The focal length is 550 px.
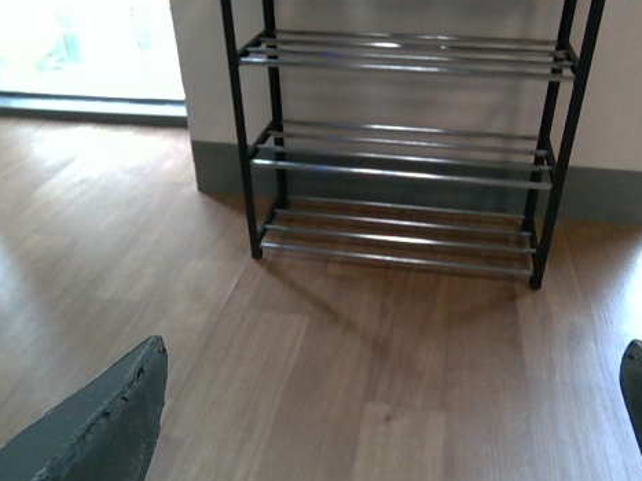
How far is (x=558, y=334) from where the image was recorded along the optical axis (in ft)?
2.666

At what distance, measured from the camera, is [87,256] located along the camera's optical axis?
1027 mm

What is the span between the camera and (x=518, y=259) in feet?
3.273

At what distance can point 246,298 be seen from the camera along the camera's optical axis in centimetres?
90.5

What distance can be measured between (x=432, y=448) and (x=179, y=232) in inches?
25.53

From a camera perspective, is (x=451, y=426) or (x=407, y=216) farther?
(x=407, y=216)

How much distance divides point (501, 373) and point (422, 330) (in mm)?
131

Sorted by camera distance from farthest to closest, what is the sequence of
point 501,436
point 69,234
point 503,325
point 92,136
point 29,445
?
point 92,136, point 69,234, point 503,325, point 501,436, point 29,445

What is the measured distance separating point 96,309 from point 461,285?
1.965 feet

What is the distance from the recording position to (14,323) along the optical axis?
87.8 centimetres

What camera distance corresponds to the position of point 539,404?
0.710m

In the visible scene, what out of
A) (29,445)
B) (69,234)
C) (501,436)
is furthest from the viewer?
(69,234)

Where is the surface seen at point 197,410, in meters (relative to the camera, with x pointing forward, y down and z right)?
(0.725, 0.222, -0.161)

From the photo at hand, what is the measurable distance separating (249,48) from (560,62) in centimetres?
52.5

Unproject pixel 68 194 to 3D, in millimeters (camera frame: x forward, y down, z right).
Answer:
(1230, -102, -556)

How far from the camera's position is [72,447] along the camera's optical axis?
0.236ft

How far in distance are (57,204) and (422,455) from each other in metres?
0.935

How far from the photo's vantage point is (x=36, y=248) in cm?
105.3

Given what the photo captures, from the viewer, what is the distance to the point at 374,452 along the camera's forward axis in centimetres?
66.4

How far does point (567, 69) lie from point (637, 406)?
0.971 m

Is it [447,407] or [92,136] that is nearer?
[447,407]

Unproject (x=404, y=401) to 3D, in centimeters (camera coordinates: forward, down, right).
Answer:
(72.2, 21.4, 11.1)

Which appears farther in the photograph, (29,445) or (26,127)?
(26,127)
